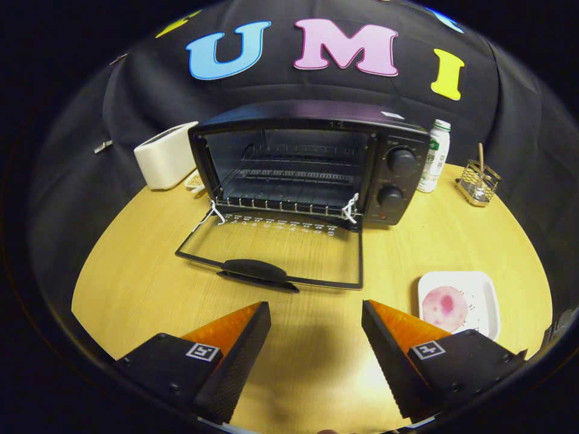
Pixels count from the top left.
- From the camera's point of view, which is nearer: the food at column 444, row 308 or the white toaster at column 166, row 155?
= food
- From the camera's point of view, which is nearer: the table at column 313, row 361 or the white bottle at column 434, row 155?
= table
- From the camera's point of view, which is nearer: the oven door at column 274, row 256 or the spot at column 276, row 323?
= spot at column 276, row 323
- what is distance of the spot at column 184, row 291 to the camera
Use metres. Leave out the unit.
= 0.251
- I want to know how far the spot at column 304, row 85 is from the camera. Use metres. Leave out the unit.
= 0.516
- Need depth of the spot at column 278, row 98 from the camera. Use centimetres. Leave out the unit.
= 55.8
